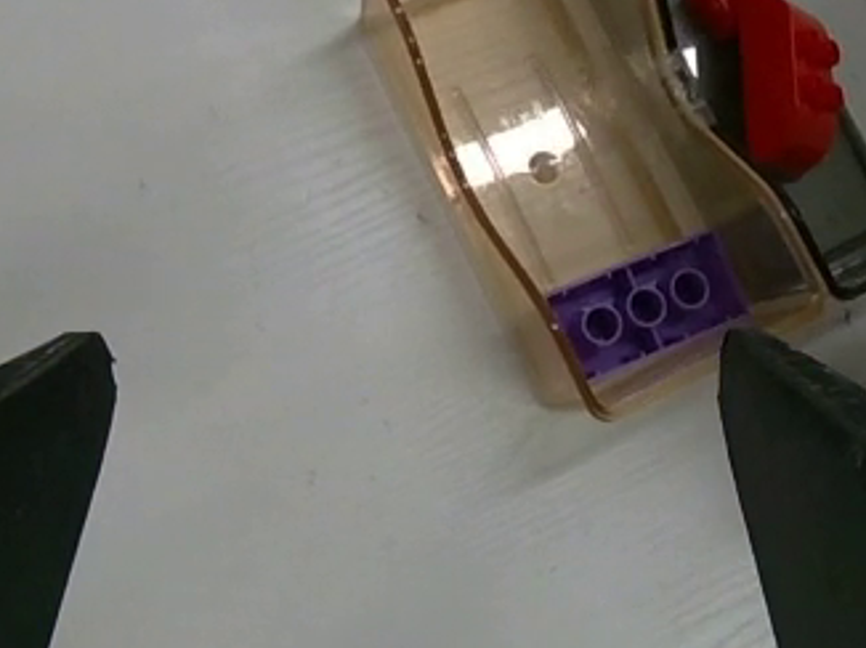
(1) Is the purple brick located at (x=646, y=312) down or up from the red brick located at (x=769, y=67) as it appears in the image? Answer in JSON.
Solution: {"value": "down"}
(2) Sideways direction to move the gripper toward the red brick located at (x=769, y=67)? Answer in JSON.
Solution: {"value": "right"}
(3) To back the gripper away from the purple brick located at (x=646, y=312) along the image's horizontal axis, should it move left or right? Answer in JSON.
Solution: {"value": "left"}
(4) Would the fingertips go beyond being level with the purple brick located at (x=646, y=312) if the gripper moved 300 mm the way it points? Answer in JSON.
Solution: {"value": true}
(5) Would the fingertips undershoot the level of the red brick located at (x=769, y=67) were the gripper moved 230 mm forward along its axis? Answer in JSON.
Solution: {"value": false}
